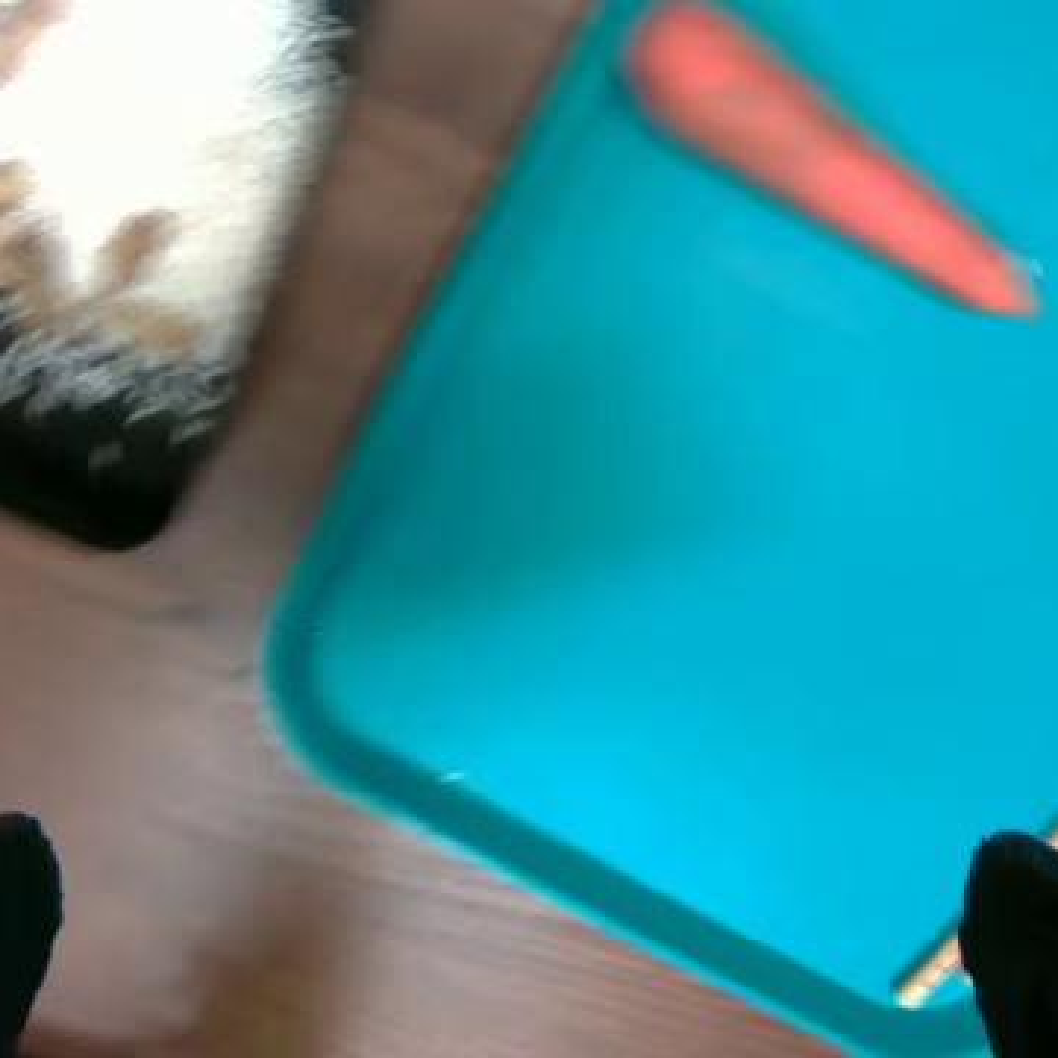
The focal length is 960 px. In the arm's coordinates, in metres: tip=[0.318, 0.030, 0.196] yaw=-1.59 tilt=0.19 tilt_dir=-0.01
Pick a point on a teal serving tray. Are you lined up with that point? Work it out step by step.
Teal serving tray: pixel (794, 548)
Going straight down, the gripper lands at: (512, 465)
Gap right in the image ≈ 0.087 m
Gap up in the image ≈ -0.024 m
Image right, in the arm's axes = (cos(yaw), sin(yaw)) = (cos(-1.59), sin(-1.59)) = (-0.019, -1.000)
Image up, in the arm's axes = (-sin(yaw), cos(yaw)) = (1.000, -0.019)
Move = gap right * image right + gap up * image up = 0.087 * (-0.019, -1.000) + (-0.024) * (1.000, -0.019) = (-0.026, -0.087) m
Goal = tip + move = (0.318, 0.030) + (-0.026, -0.087) = (0.292, -0.057) m
Distance to move = sqrt((-0.026)^2 + (-0.087)^2) = 0.091 m
Lined up (within 0.02 m)? 0.091 >= 0.02, so no
